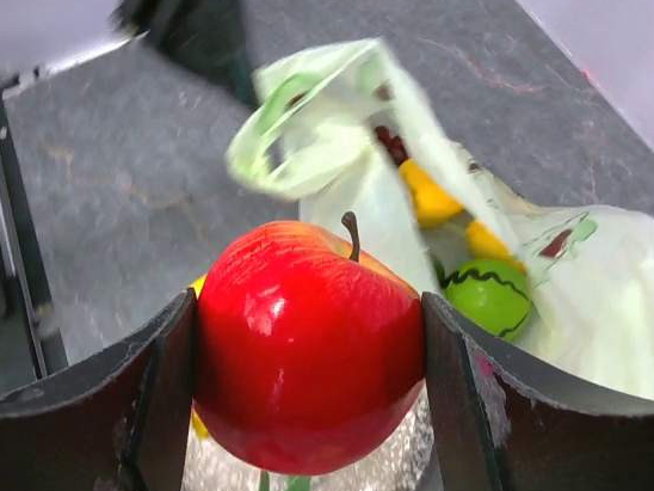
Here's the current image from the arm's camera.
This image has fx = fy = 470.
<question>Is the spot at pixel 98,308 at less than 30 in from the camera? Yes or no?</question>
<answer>Yes.</answer>
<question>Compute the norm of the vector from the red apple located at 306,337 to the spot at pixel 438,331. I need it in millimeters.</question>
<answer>36</answer>
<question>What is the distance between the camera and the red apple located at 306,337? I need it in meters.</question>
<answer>0.119</answer>
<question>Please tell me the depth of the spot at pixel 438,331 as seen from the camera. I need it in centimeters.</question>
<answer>12.6</answer>
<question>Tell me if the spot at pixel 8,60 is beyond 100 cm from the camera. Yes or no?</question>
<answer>No.</answer>
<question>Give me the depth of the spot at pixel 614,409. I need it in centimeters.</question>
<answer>6.4</answer>
